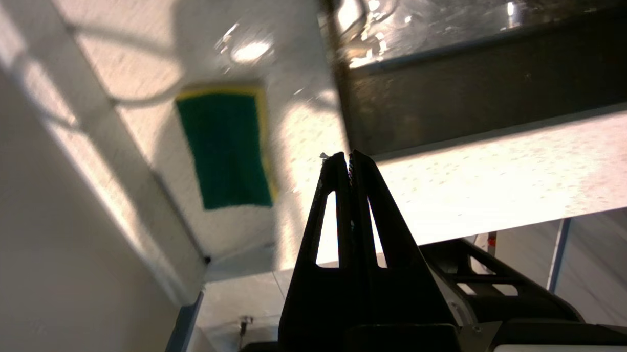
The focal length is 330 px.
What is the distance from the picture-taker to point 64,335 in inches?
7.40

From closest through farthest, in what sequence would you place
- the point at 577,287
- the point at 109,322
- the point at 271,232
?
the point at 109,322, the point at 271,232, the point at 577,287

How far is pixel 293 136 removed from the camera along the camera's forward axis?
0.260m

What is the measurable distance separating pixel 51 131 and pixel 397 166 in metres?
0.241

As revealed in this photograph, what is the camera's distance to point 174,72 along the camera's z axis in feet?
0.774

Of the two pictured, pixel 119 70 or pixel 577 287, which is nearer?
pixel 119 70

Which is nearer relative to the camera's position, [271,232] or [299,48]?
[299,48]

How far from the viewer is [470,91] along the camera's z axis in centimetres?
30.3

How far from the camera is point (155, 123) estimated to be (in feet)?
0.835

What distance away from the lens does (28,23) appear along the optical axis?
193 millimetres

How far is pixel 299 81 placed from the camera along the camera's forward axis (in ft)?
0.785

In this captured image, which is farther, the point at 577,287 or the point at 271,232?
the point at 577,287

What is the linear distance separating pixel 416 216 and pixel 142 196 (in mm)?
229

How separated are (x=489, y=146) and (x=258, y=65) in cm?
18.9

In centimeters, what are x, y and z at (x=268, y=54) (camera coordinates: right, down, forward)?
(-3.1, -8.4, 23.0)

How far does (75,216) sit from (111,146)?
54 mm

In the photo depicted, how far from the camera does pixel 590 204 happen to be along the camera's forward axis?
292 mm

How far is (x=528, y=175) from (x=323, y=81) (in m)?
0.191

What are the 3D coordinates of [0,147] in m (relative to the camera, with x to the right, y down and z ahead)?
(-0.166, -0.015, 0.178)

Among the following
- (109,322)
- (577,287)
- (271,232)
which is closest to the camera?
(109,322)

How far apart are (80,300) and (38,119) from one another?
11.3cm

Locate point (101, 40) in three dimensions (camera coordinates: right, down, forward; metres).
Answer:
(-0.143, -0.092, 0.225)

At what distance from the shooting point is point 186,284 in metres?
0.288
